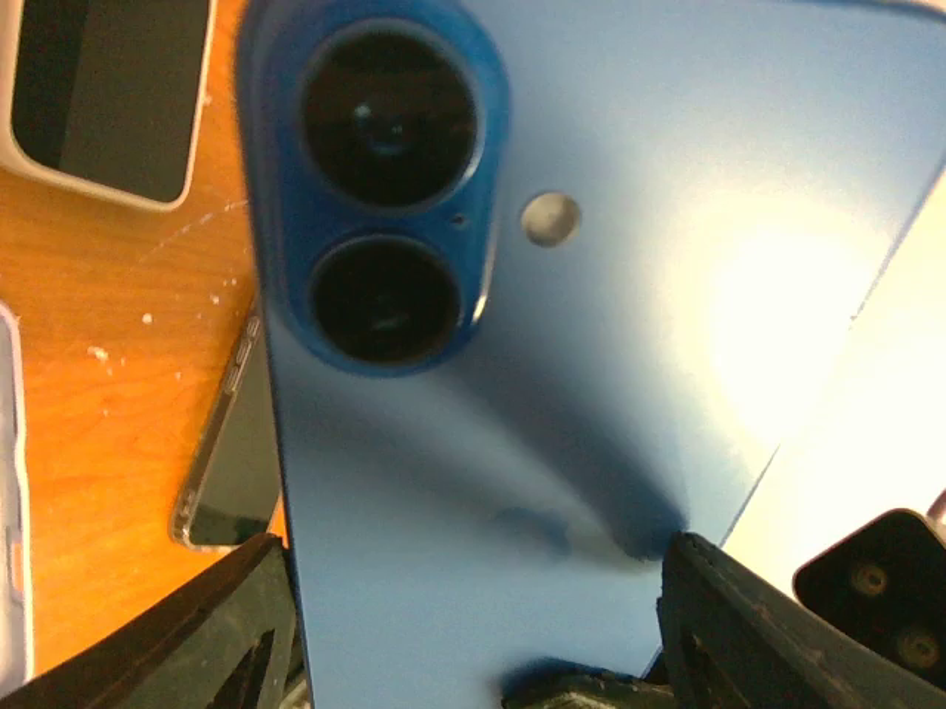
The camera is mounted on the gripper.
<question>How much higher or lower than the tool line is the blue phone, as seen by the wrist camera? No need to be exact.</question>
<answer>Just 6 cm up.</answer>
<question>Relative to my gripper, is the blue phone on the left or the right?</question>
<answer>Right, no doubt.</answer>
